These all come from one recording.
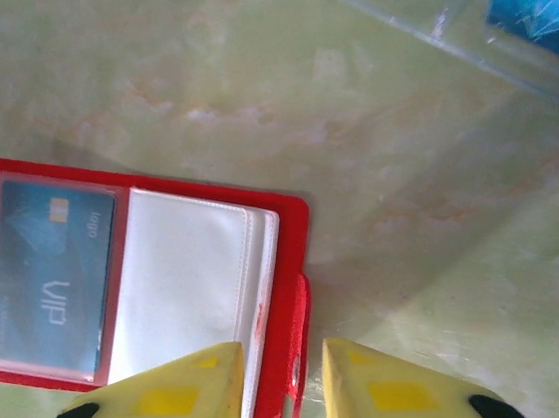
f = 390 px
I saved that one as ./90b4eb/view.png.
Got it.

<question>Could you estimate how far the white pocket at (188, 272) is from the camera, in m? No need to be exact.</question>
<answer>0.17 metres</answer>
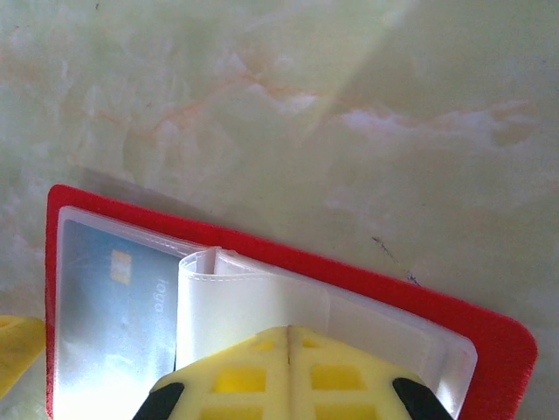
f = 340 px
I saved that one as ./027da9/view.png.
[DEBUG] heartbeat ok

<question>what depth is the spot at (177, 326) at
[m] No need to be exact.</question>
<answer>0.11 metres</answer>
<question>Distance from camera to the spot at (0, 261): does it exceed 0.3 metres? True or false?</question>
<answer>false</answer>
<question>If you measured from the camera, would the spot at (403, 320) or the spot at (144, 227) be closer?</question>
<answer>the spot at (403, 320)</answer>
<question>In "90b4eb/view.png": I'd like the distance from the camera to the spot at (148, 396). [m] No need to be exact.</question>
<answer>0.07 metres</answer>
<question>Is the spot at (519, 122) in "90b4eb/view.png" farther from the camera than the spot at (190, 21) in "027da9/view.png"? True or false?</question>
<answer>true</answer>
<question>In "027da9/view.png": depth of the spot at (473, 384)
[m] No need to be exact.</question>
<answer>0.08 metres</answer>
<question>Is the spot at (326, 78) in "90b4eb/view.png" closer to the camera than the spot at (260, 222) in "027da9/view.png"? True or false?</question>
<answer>false</answer>
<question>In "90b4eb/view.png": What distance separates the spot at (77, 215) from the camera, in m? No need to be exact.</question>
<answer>0.18 metres</answer>
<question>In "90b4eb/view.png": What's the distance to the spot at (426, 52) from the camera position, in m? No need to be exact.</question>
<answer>0.14 metres</answer>
